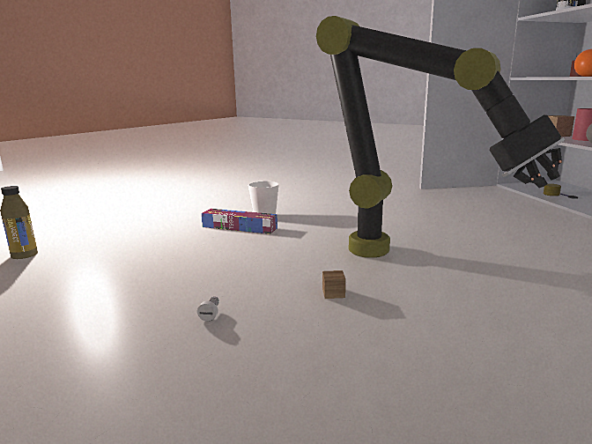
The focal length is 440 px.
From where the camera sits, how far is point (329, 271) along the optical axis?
77.3cm

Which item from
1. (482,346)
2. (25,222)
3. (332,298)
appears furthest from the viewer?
(25,222)

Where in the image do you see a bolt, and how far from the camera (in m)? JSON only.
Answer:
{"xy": [208, 309], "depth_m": 0.684}

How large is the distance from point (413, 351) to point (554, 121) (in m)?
1.088

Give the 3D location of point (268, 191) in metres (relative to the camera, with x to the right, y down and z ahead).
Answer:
(-0.071, -0.079, 1.154)

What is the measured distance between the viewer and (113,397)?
0.533 meters

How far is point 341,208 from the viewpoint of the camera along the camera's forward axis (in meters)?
1.283

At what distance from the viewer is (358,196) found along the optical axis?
0.895m

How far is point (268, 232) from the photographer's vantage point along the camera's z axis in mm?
1077

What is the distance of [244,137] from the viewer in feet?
9.513

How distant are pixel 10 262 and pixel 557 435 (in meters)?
1.007

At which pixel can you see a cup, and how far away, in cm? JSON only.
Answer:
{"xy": [263, 196], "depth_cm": 115.7}

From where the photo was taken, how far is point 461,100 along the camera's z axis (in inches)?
55.41

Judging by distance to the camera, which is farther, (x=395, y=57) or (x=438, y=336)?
(x=395, y=57)

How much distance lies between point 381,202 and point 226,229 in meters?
0.411

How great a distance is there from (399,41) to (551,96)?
0.954 metres

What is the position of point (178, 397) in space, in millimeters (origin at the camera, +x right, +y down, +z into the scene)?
(-138, 207, 529)

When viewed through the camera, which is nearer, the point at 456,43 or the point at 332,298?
the point at 332,298

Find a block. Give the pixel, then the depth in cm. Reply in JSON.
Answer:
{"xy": [334, 284], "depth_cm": 74.5}

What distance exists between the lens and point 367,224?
915 mm

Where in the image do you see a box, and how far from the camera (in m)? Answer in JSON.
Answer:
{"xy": [240, 220], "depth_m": 1.095}
